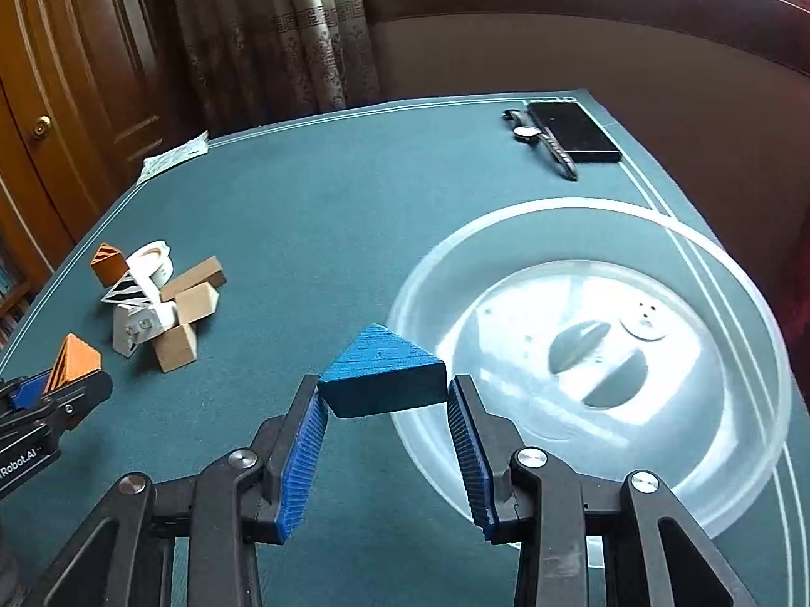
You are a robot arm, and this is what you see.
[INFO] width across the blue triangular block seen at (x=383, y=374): 37 millimetres
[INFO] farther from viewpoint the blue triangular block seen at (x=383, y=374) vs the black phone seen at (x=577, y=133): the black phone
